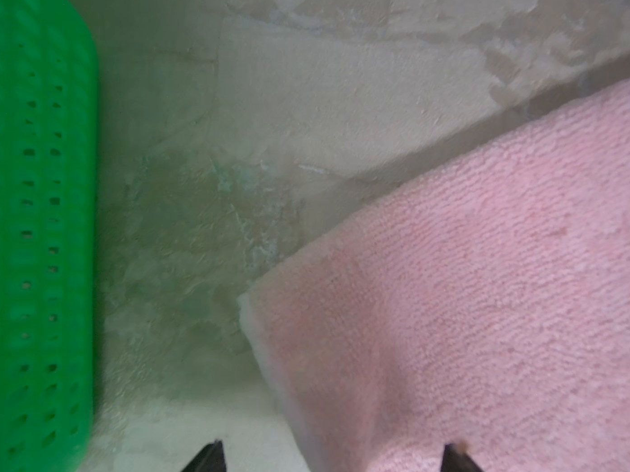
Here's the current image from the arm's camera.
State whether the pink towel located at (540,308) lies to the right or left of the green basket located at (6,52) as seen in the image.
Right
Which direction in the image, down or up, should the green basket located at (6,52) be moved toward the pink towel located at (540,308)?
Down
